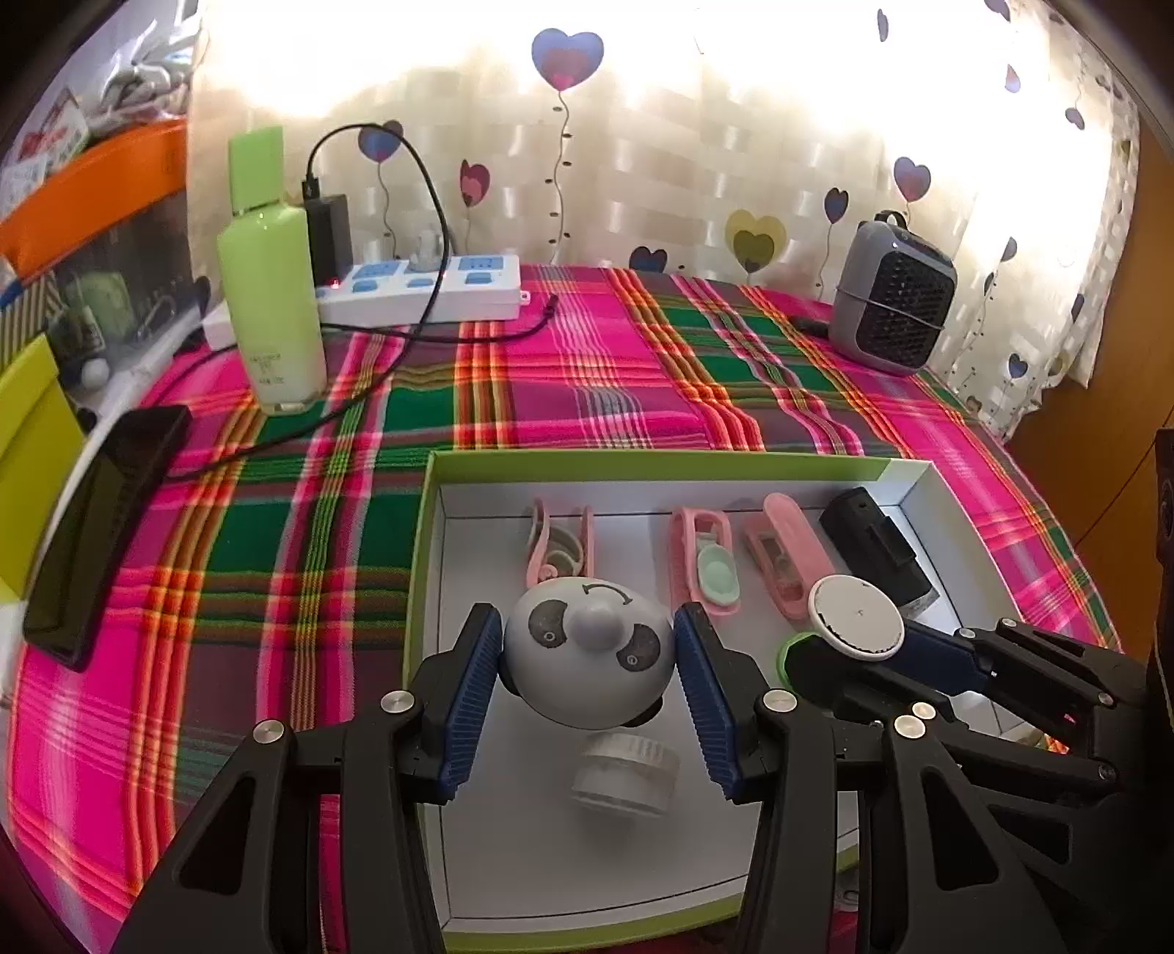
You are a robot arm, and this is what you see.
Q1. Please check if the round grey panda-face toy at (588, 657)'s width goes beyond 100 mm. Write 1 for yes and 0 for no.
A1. 0

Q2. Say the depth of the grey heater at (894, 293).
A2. 28.0 cm

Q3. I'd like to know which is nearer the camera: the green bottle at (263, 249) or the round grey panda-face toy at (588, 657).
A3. the round grey panda-face toy

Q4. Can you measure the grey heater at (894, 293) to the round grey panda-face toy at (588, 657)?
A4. 37.2 cm

